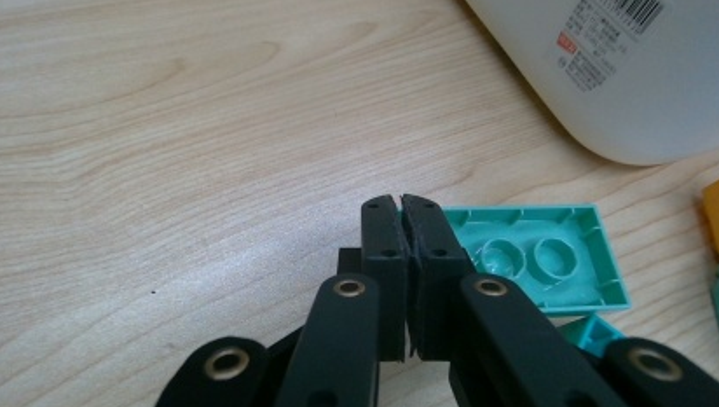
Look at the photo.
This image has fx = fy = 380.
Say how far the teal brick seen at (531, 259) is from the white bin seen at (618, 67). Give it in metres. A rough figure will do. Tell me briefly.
Straight line: 0.08 m.

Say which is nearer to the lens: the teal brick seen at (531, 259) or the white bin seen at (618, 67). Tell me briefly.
the teal brick

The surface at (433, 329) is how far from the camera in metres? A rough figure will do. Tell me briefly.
The surface at (433, 329) sits about 0.08 m away.

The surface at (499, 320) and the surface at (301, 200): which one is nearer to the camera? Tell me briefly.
The surface at (499, 320).

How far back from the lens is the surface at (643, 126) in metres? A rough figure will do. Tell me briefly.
The camera is 0.13 m from the surface at (643, 126).

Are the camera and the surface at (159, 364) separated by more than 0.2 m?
No.

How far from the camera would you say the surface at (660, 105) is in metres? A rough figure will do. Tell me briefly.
That's 0.12 m.

